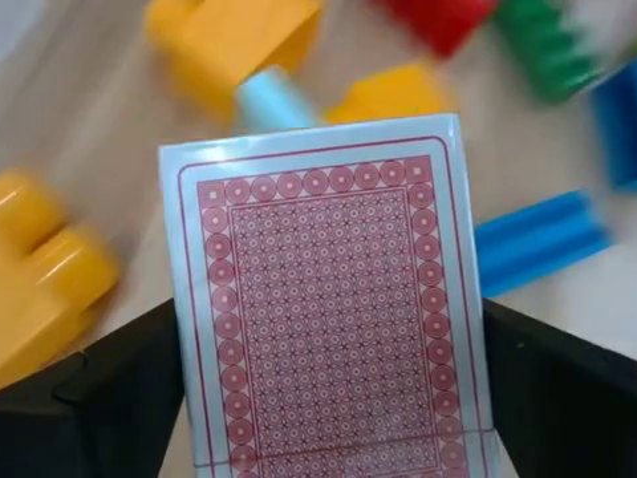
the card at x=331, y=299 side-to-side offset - Left 0.2 centimeters
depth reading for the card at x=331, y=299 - 8.9 centimeters
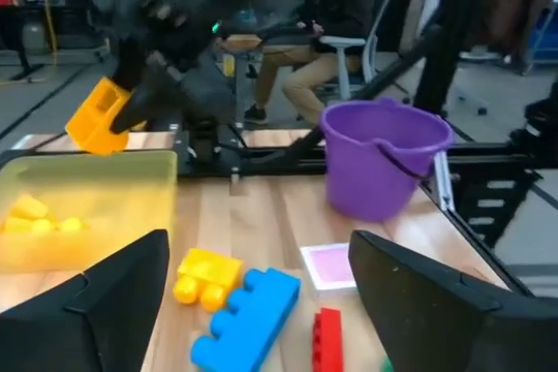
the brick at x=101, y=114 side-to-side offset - Left 13.9 centimeters
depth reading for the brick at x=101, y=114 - 32.7 centimeters
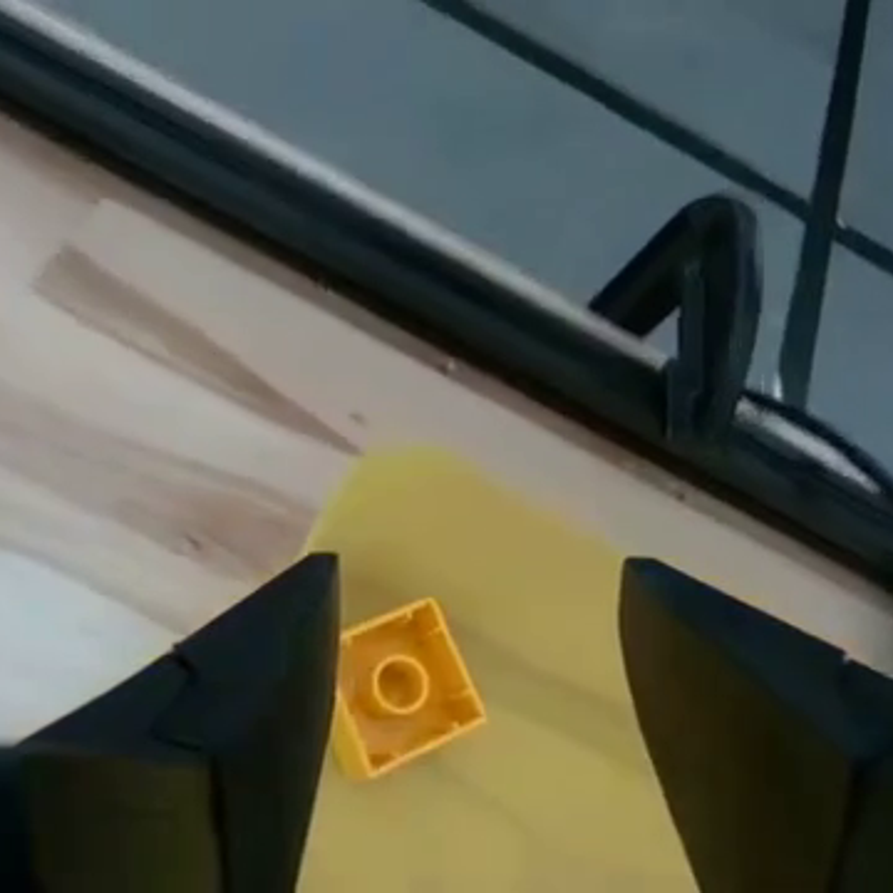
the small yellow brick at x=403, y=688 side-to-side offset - Left 1.1 centimeters
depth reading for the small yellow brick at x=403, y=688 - 19.3 centimeters
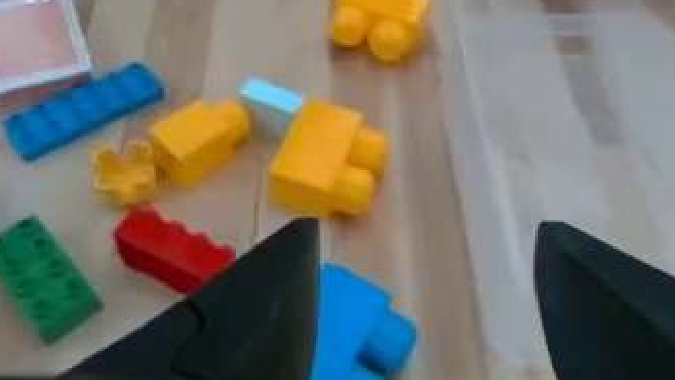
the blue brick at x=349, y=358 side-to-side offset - Left 1.9 centimeters
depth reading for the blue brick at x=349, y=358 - 31.4 centimeters
